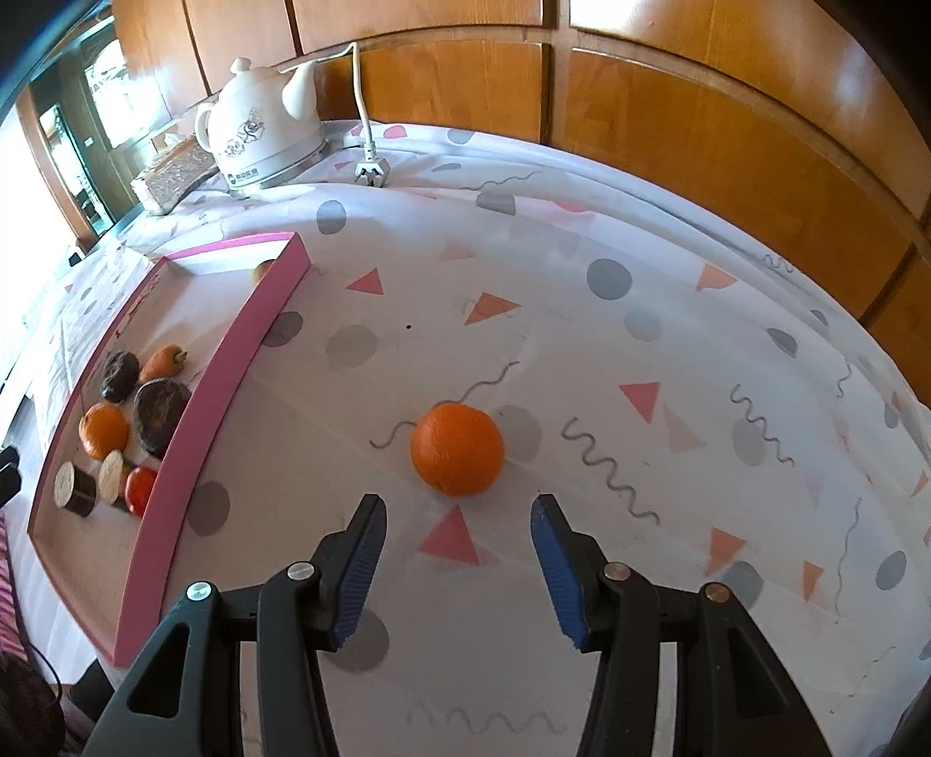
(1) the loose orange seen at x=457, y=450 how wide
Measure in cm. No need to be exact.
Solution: 4 centimetres
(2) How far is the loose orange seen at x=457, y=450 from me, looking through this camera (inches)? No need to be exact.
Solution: 5 inches
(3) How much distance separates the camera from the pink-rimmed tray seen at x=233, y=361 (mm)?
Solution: 180 millimetres
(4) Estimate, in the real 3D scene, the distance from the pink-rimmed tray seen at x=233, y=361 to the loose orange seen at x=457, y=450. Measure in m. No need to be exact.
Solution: 0.15 metres
